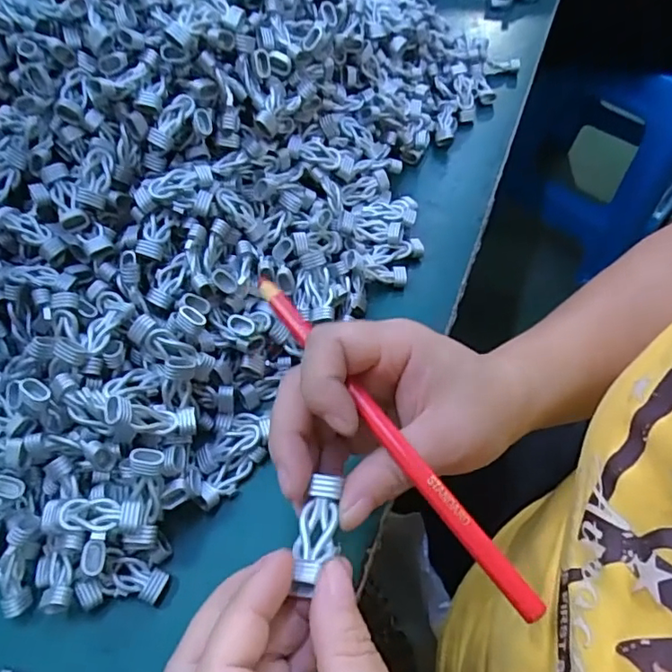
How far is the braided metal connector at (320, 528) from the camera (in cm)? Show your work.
Edges: (325, 474), (310, 598)
Real size parallel to the image plane ≈ 4.6 cm
Apparent size = sqrt((325 - 310)^2 + (598 - 474)^2) = 125 px
Focal length ≈ 550 px
Depth = focal length * real size / apparent size = 550 * 4.6 / 125 = 20.2 cm
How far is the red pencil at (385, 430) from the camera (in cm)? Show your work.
Edges: (259, 283), (540, 619)
Real size parallel to the image plane ≈ 17.4 cm
Apparent size = sqrt((540 - 259)^2 + (619 - 283)^2) = 438 px
Depth = focal length * real size / apparent size = 550 * 17.4 / 438 = 21.8 cm
